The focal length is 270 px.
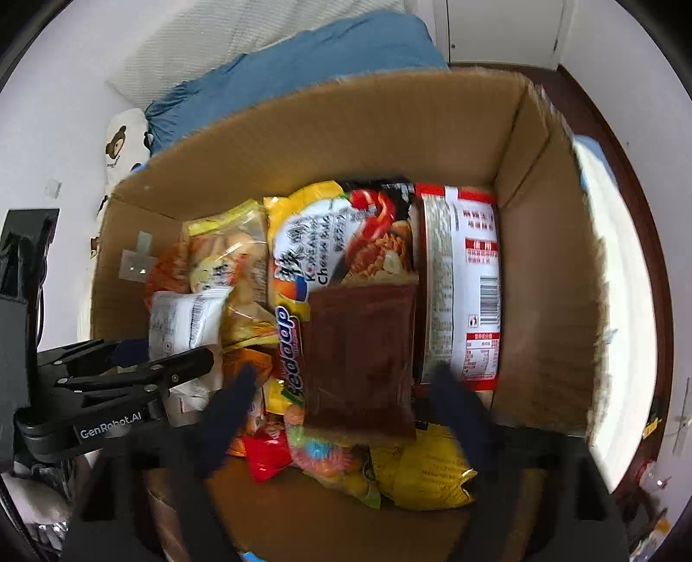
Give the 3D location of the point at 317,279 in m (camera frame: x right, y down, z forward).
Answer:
(-0.023, -0.010, 0.198)

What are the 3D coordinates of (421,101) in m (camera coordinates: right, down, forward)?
(0.040, -0.107, 0.116)

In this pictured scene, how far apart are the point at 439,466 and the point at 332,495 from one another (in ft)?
0.367

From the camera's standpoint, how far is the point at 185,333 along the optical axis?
7.64 inches

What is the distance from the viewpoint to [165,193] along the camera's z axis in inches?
8.72

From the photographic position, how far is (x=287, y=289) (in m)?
0.205

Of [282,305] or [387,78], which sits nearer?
[387,78]

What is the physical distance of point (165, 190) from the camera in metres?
0.215

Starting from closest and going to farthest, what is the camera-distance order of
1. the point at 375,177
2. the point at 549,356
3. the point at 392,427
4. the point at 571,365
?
1. the point at 571,365
2. the point at 549,356
3. the point at 392,427
4. the point at 375,177

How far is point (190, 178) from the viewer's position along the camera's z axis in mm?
199

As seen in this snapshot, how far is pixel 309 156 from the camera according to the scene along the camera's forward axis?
17.9cm

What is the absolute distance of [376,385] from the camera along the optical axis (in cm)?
15.6

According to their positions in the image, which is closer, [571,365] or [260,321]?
[571,365]

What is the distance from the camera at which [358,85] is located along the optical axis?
0.110m

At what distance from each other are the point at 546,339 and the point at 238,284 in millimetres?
236

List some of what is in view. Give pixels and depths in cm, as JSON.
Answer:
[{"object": "brown snack packet", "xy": [359, 355], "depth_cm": 16.1}, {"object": "blue cover", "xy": [303, 65], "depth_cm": 89.0}, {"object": "candy bag", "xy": [333, 463], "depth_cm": 18.2}, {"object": "white packet", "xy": [182, 320], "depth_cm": 19.6}, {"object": "red-and-white pack", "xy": [467, 281], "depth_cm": 18.7}, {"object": "yellow noodle pack", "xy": [337, 242], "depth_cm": 19.8}]

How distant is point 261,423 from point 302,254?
0.514 feet

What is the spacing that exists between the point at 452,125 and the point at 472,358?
164 millimetres
